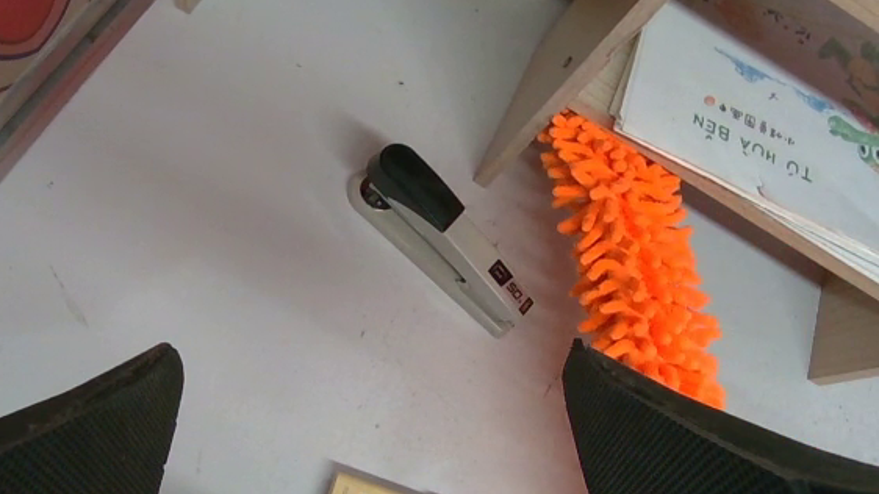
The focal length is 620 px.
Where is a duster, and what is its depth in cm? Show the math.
Position in the image: (637, 261)
Edges: (577, 274), (692, 248)
Size in pixels = √((692 − 577)² + (274 − 248)²) = 118 px
Physical size ≈ 7.0 cm
Depth = focal length × physical size ÷ size in pixels = 620 × 7.0 ÷ 118 = 36.8 cm
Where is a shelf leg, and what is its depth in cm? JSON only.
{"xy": [590, 41], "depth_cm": 34.6}
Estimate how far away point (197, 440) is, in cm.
35.9
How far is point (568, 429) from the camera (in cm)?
42.7
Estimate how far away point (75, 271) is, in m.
0.37
